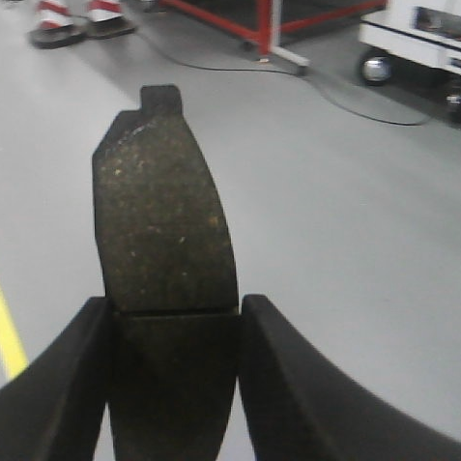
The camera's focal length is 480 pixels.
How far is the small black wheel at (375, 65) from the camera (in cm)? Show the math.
True size ≈ 18.5 cm
Edge pixels: (375, 47), (375, 85)
Size in the image = 85 − 47 = 38 px
Distance from the camera = focal length × true size ÷ size in the image = 480 × 18.5 ÷ 38 = 233.7 cm
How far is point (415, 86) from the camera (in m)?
2.44
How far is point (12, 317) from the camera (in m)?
1.43
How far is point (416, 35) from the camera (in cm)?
217.2
